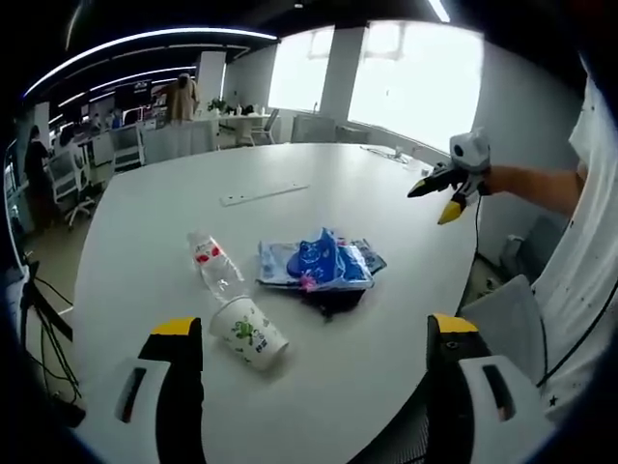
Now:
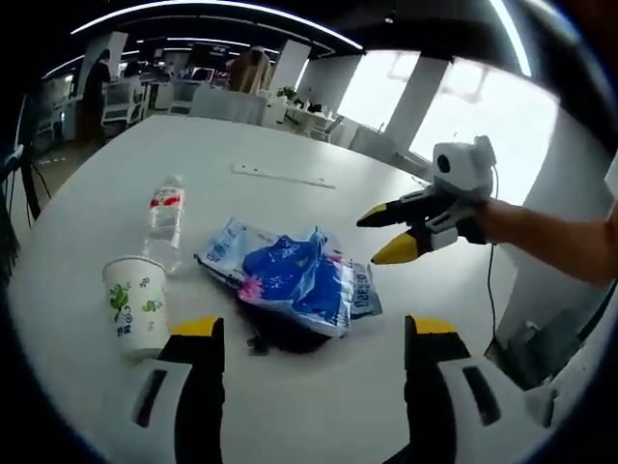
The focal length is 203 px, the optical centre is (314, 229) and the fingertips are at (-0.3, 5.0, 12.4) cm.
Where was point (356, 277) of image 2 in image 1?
[361, 250]
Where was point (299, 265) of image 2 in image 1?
[325, 256]
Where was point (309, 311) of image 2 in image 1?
[350, 279]
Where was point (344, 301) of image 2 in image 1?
[362, 266]
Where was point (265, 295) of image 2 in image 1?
[319, 282]
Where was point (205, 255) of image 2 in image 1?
[262, 277]
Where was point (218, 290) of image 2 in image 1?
[282, 295]
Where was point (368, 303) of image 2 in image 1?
[375, 262]
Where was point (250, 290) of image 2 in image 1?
[309, 284]
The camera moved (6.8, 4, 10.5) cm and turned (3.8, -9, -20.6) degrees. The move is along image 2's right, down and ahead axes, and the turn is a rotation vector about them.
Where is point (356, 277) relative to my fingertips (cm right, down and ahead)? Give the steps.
In image 1: (361, 250)
Lens distortion: small
Corrected for the turn = (361, 250) rotated by (-3.8, 9, 20.6) degrees = (382, 287)
Parallax in x = 382 - 356 = 26 px
Pixels from centre = 382 - 314 = 68 px
Depth = (focal length * move right - pixels from centre * move ahead) / parallax = (203 * 6.8 - 68 * 10.5) / 26 = (1380.4 - 714) / 26 = 666.4 / 26 = 25.6 cm
Right of the camera: about 5.5 cm
Down from the camera: about 6.3 cm
From the fingertips = (right, down, depth) - fingertips = (5.5, 6.3, 25.6) - (-0.3, 5.0, 12.4) = (5.8, 1.3, 13.2) cm
Between the fingers? no
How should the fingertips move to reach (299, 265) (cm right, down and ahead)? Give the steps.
In image 1: (325, 256)
Lens distortion: small
Corrected for the turn = (325, 256) rotated by (-3.8, 9, 20.6) degrees = (344, 278)
Parallax in x = 344 - 299 = 45 px
Pixels from centre = 344 - 314 = 30 px
Depth = (focal length * move right - pixels from centre * move ahead) / parallax = (203 * 6.8 - 30 * 10.5) / 45 = (1380.4 - 315) / 45 = 1065.4 / 45 = 23.7 cm
Right of the camera = (x - centre x) * depth / focal length = (299 - 314) * 23.7 / 203 = -1.8 cm
Down from the camera = (y - centre y) * depth / focal length = (265 - 229) * 23.7 / 203 = 4.2 cm
From the fingertips = (right, down, depth) - fingertips = (-1.8, 4.2, 23.7) - (-0.3, 5.0, 12.4) = (-1.5, -0.8, 11.3) cm
Between the fingers? no
